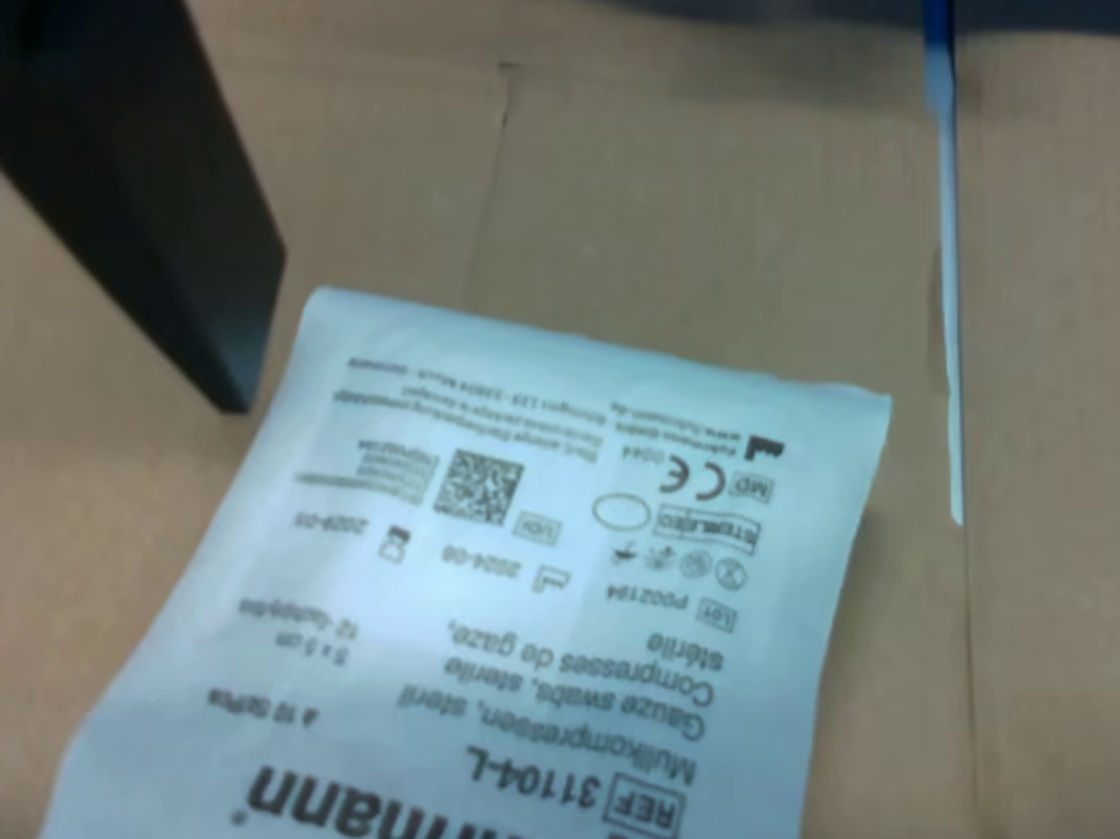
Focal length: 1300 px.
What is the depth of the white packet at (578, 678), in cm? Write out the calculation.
True size ≈ 6.9 cm
Edge pixels: (169, 600), (813, 723)
Size in pixels = sqrt((813 - 169)^2 + (723 - 600)^2) = 656 px
Depth = focal length * true size / size in pixels = 1300 * 6.9 / 656 = 13.7 cm
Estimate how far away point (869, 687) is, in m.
0.164
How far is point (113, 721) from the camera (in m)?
0.131
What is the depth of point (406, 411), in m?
0.151
